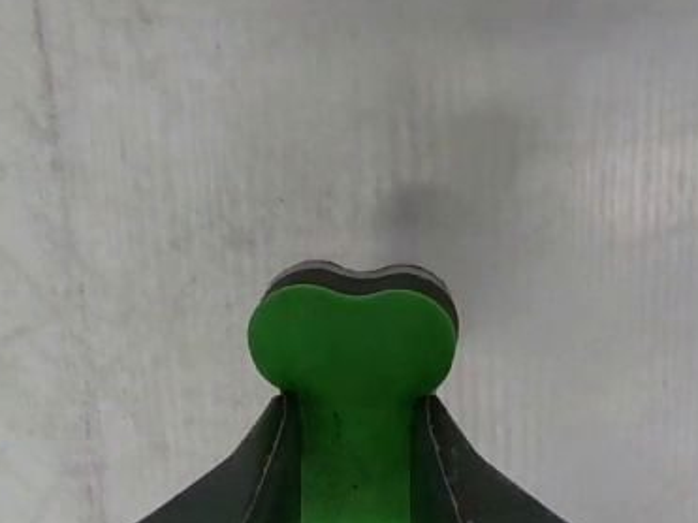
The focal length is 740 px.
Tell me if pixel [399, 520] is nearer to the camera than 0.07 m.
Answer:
No.
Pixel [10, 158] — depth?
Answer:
In camera coordinates, pixel [10, 158] has a depth of 0.255 m.
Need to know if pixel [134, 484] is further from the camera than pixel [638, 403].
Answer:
Yes.
